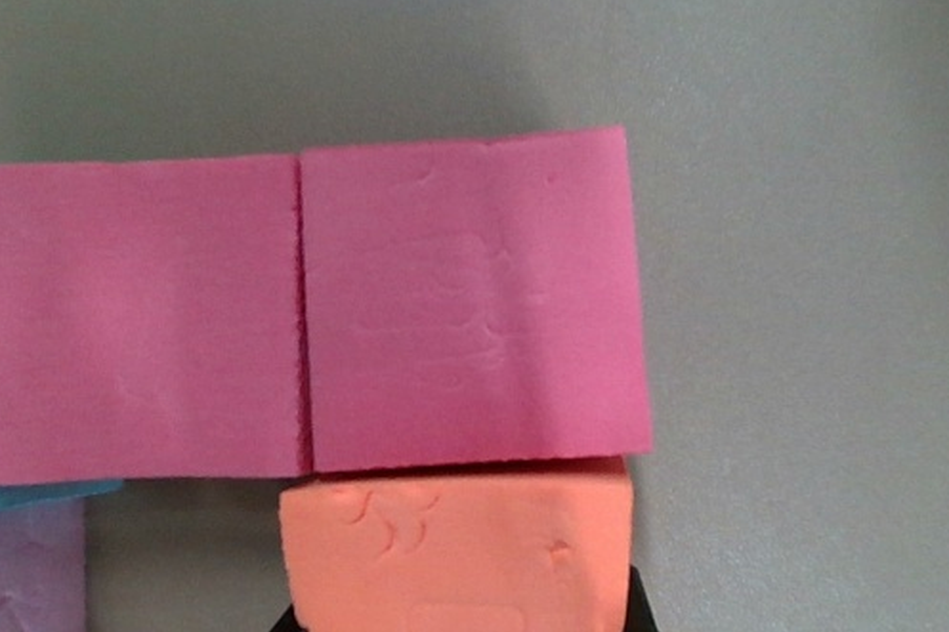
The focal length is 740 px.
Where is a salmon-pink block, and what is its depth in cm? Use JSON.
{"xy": [474, 310], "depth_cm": 13.1}
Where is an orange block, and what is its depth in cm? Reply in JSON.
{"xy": [463, 596], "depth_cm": 12.6}
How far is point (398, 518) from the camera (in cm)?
12.6
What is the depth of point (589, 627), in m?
0.12
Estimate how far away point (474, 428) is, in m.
0.13
